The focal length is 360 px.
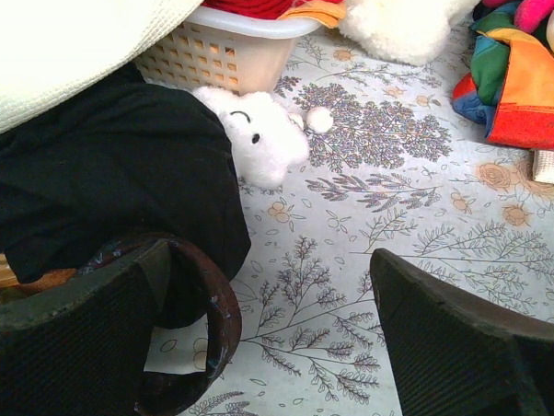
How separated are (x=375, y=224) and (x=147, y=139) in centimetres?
17.6

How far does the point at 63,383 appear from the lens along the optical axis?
76 mm

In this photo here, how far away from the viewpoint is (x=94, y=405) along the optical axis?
9.0 centimetres

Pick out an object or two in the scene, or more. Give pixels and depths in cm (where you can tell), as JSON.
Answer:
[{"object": "small white plush", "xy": [264, 135], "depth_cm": 25.5}, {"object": "white basket", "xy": [227, 52]}, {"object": "brown ring strap", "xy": [204, 310]}]

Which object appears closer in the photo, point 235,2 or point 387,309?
point 387,309

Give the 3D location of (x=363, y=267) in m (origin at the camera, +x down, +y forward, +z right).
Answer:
(0.042, 0.253, 0.061)

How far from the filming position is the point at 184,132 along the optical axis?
192mm

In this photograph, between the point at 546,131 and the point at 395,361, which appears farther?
the point at 546,131

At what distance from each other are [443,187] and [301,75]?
17.0 centimetres

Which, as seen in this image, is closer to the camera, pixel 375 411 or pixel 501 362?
pixel 501 362

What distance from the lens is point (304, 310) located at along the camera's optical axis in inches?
9.33

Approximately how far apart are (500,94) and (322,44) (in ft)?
0.578

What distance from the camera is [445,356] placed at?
3.40 inches

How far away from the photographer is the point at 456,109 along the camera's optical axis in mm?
337

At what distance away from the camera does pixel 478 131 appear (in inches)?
12.91

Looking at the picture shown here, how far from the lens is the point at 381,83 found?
1.158 feet

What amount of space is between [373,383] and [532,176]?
224mm

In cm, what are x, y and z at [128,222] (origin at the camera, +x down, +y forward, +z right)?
(0.7, 16.9, -7.1)
